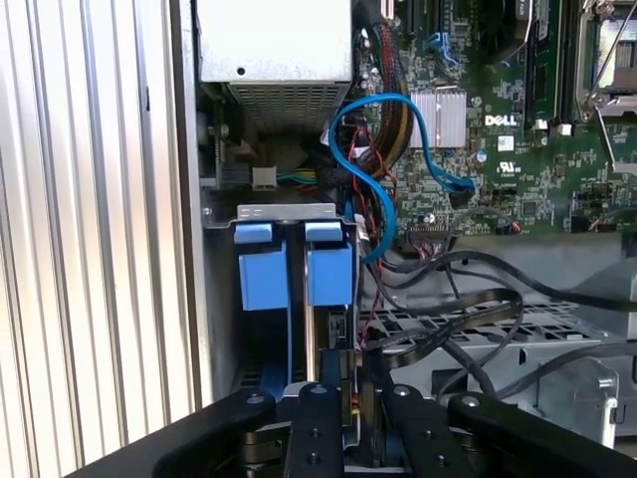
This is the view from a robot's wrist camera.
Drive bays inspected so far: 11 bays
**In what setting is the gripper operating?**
Inside an open computer case

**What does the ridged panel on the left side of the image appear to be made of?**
Metal

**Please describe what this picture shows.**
A black robotic gripper reaches into an opened Dell computer containing a green circuit board, assorted cables, a metal power supply box and blue plastic drive-bay parts.

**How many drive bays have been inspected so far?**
11 bays

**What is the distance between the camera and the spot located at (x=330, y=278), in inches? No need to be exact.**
Around 7 in

